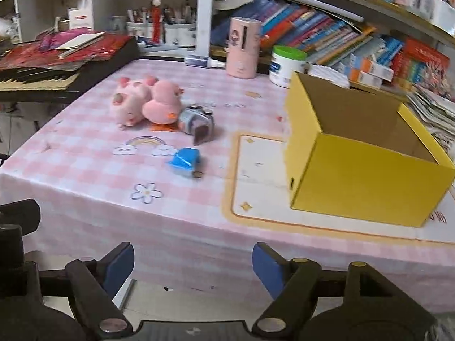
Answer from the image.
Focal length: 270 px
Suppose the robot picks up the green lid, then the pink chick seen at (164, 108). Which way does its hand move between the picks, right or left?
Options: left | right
left
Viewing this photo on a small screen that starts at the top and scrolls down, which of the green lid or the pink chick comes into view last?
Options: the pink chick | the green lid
the pink chick
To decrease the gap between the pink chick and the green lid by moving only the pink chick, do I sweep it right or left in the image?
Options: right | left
right
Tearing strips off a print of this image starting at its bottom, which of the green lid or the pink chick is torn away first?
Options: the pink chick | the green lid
the pink chick
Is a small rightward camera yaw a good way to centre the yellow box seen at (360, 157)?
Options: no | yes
yes
